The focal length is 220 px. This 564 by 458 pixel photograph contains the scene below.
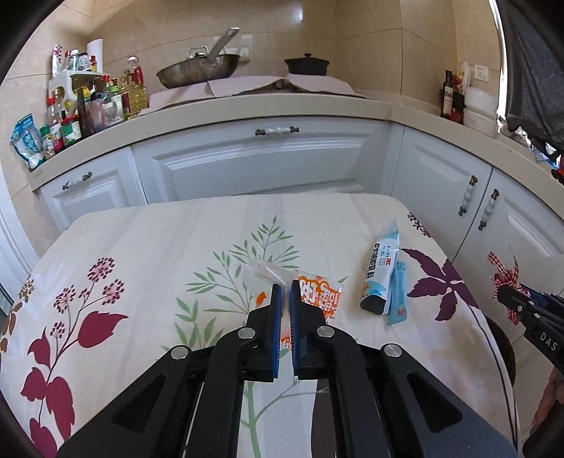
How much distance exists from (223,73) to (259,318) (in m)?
0.78

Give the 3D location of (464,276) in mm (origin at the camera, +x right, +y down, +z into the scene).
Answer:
(533, 118, 468)

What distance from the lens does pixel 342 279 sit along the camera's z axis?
0.23m

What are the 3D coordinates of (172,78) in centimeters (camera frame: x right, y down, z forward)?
(-37.7, -53.4, 51.1)

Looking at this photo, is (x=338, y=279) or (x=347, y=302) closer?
(x=347, y=302)

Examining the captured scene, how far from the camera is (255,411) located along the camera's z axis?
0.12m

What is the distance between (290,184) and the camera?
2.135 feet

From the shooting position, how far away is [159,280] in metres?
0.23

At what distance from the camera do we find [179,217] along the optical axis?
1.105 feet

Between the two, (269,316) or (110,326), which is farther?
(110,326)

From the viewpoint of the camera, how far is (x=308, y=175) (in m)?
0.65

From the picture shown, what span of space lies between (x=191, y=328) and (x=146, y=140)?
48.7 cm

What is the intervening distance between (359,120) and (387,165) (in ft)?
0.71

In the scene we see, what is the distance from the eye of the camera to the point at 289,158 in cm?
59.7

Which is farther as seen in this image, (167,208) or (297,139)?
(297,139)

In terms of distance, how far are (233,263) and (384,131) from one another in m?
0.68

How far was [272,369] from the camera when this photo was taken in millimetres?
63
